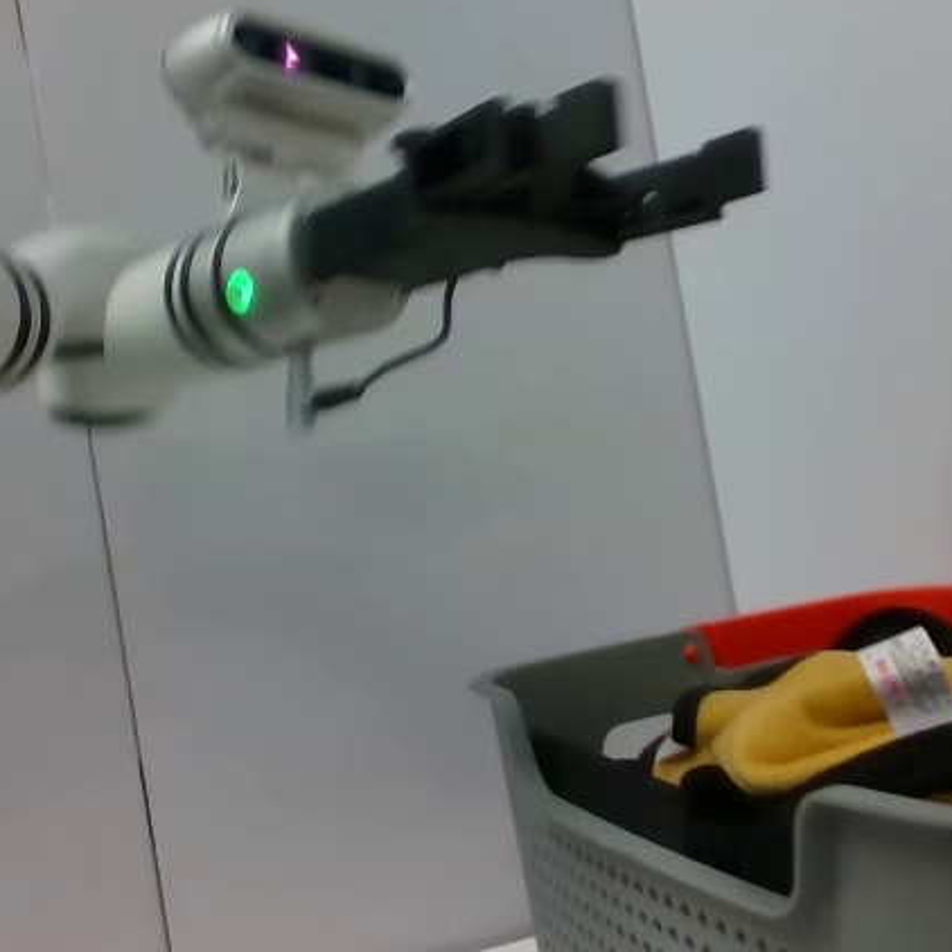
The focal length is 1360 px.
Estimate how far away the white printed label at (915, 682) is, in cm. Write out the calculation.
Actual size ≈ 2.3 cm
Edge pixels: (881, 699), (944, 669)
Size in the image = √((944 - 881)² + (699 - 669)²) = 70 px
Depth = focal length · actual size / size in the image = 1360 · 2.3 / 70 = 44.7 cm
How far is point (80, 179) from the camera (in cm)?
79.0
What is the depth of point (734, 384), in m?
0.872
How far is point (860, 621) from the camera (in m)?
0.671
